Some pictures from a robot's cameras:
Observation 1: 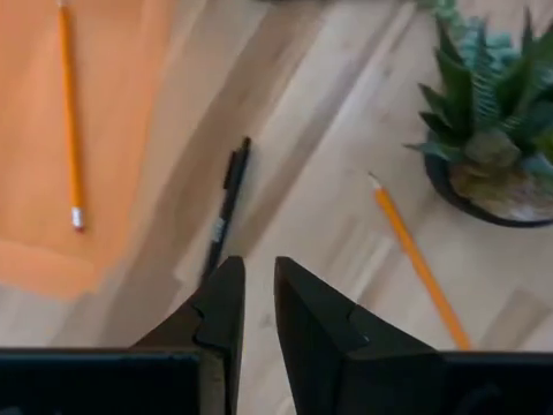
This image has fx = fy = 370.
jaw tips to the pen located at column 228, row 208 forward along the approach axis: 178 mm
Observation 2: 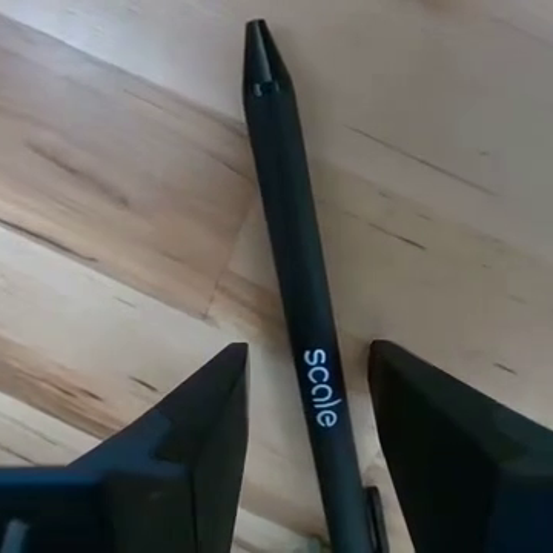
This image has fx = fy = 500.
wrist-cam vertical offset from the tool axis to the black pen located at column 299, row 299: up 17 mm
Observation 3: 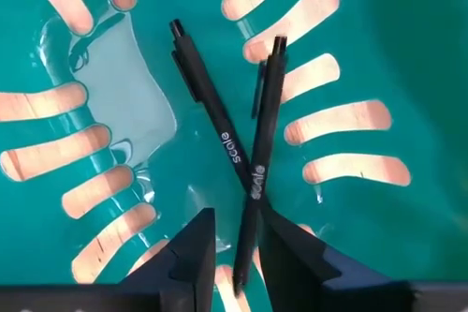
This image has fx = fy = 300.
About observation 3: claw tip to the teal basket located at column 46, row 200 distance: 86 mm
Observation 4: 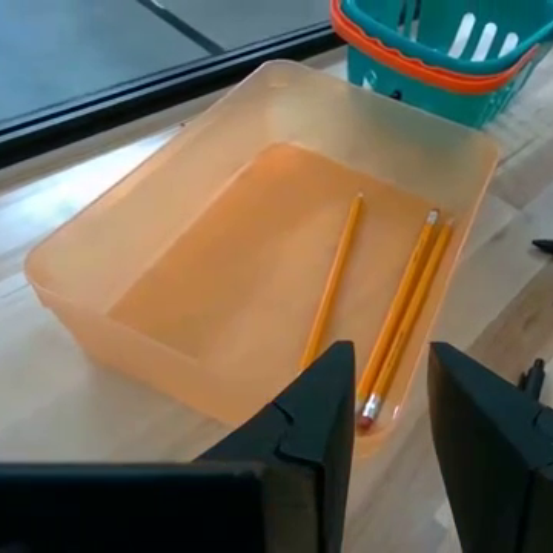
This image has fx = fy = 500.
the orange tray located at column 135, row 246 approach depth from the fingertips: 190 mm
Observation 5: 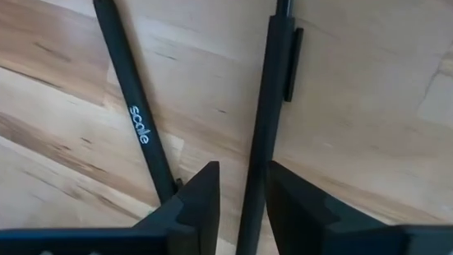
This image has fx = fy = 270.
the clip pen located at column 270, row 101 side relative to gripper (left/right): right
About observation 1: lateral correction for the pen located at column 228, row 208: left
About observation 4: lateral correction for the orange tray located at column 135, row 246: left 141 mm
